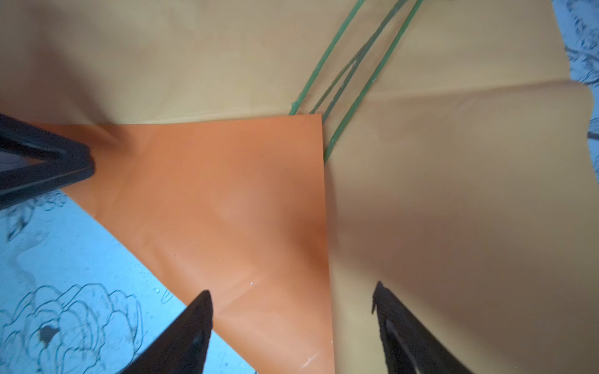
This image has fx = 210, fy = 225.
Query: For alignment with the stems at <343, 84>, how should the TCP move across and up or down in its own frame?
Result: Go 5.1 cm to the right and 7.5 cm up.
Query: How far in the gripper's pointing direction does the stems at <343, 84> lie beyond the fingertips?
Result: The stems at <343, 84> is 16.1 cm ahead.
